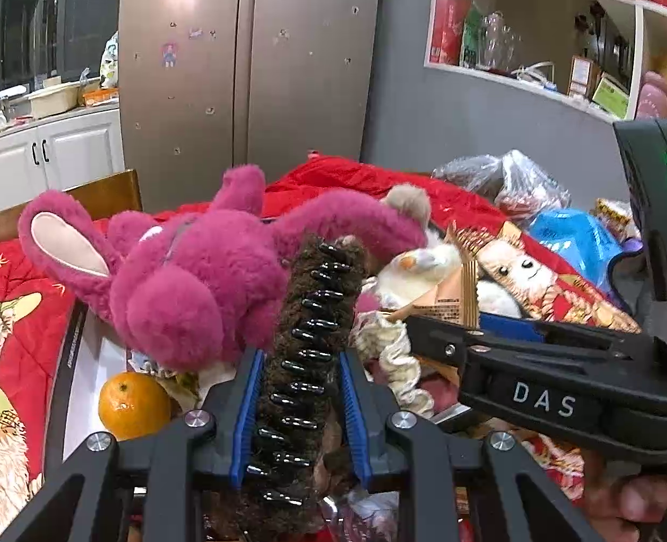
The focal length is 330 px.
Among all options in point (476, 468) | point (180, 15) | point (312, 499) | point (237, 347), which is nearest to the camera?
point (476, 468)

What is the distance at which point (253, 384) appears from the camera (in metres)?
0.09

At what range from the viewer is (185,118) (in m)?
0.92

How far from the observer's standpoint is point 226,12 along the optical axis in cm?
76.4

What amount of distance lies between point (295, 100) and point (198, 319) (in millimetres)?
1135

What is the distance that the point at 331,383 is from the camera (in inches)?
4.21

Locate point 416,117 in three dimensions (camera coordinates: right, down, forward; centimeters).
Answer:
(29.7, -52.2, 102.4)

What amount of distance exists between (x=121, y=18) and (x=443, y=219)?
106.4 cm

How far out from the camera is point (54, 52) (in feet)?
3.25

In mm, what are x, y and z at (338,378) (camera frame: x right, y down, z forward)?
(2, 37, 109)

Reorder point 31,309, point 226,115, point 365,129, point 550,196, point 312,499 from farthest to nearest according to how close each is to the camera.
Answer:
point 365,129 → point 226,115 → point 550,196 → point 31,309 → point 312,499

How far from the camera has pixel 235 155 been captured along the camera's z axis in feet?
3.53

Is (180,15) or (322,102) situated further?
(322,102)

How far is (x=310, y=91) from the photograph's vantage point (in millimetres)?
1044

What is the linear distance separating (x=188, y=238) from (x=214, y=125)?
1.02 meters

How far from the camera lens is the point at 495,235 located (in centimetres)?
39.7

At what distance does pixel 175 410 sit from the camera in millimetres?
157

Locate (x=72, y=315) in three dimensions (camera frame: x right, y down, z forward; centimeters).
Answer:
(-16.1, 2.9, 15.7)

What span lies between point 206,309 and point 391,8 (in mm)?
1340

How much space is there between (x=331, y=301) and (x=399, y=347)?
0.151 ft

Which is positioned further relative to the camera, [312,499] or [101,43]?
[101,43]

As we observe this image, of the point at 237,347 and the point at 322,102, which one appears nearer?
the point at 237,347

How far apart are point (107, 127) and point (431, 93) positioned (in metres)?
1.32
